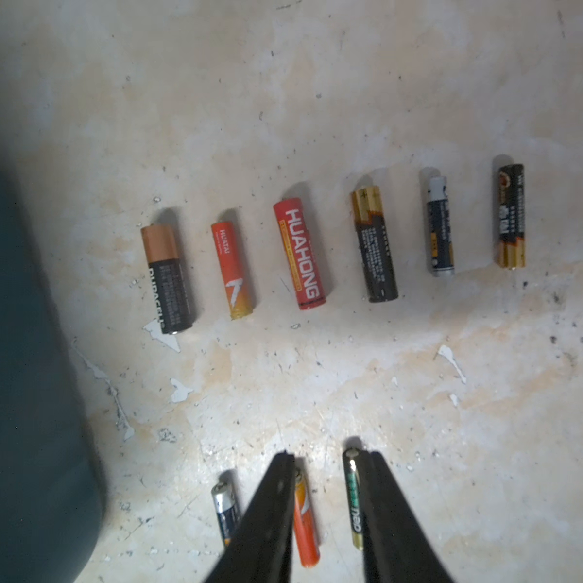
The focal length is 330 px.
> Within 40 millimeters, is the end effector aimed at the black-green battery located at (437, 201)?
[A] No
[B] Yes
[A]
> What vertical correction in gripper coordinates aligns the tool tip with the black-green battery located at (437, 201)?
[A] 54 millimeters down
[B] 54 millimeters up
[B]
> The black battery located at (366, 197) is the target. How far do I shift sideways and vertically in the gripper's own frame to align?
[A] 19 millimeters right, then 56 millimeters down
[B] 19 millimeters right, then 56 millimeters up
[B]
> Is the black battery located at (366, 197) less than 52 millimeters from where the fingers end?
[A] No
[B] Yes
[A]
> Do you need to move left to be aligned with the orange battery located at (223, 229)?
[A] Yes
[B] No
[A]
